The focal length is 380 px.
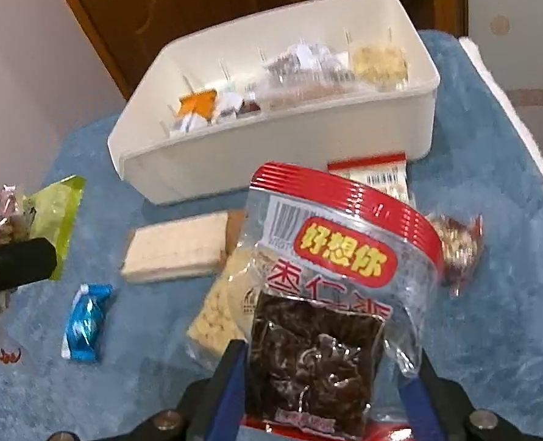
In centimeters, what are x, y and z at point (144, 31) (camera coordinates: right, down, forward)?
(-54.5, -78.1, 134.5)

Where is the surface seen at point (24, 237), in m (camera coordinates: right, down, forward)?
(-0.115, 0.005, 0.145)

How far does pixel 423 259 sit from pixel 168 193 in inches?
12.15

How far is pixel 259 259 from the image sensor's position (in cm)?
11.6

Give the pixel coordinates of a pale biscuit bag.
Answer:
[219,313]

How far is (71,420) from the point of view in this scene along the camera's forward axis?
10.74 inches

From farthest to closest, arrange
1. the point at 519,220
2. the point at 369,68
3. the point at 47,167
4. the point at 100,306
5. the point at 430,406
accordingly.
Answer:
the point at 47,167, the point at 369,68, the point at 100,306, the point at 519,220, the point at 430,406

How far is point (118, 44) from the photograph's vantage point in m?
1.390

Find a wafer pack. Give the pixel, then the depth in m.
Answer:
(177, 249), 0.328 m

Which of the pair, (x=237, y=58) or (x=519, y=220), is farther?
(x=237, y=58)

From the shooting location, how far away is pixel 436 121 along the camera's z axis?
13.41 inches

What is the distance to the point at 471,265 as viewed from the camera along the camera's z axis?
224 mm

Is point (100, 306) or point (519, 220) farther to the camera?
point (100, 306)

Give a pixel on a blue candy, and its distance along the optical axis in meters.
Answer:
(86, 322), 0.306 meters

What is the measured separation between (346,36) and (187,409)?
0.480m

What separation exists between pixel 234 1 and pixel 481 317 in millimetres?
1396

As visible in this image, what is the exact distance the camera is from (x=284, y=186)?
0.119 meters

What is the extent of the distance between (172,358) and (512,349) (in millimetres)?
255

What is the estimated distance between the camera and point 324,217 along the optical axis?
0.354 ft

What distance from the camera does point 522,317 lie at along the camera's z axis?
0.206m
